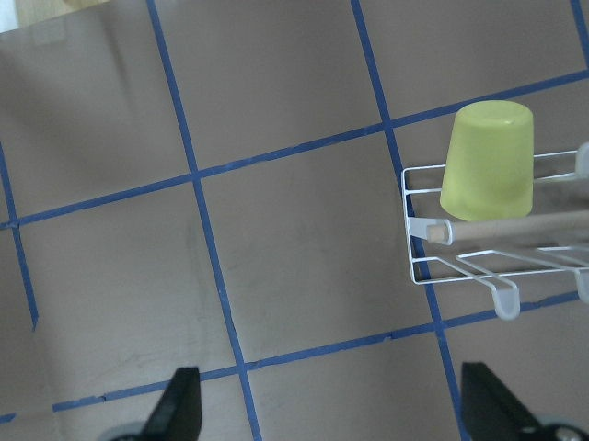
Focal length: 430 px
The photo places the spot at column 274, row 303 at a depth of fifty-one centimetres.
The spot at column 258, row 368 lies at a distance from the spot at column 560, row 296 of about thirty-six centimetres.
The z-distance from the camera to the spot at column 138, row 73 is fifty-two centimetres.
In this image, the depth of the spot at column 425, row 82 is roughly forty-nine centimetres.
